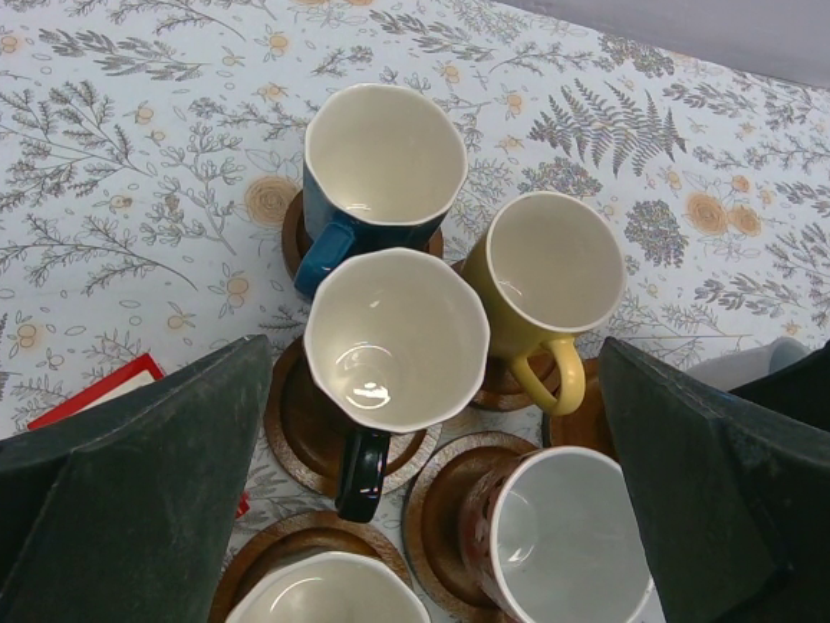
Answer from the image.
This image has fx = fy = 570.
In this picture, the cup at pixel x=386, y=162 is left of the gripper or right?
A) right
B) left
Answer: B) left
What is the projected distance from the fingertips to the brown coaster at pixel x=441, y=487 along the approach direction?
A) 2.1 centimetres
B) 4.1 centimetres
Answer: B) 4.1 centimetres
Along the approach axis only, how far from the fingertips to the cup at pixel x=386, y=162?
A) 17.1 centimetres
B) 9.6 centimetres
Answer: A) 17.1 centimetres
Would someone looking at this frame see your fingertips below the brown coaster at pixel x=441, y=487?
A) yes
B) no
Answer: B) no
